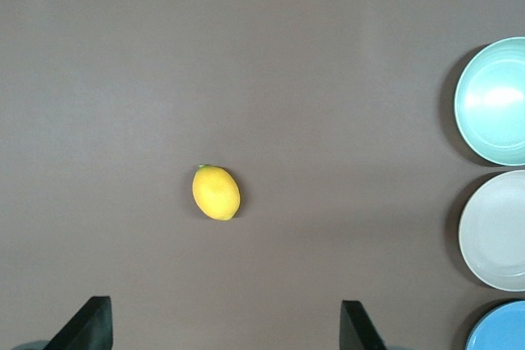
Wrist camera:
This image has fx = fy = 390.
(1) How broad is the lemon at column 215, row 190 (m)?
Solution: 0.068 metres
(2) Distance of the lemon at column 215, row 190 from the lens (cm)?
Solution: 56.8 centimetres
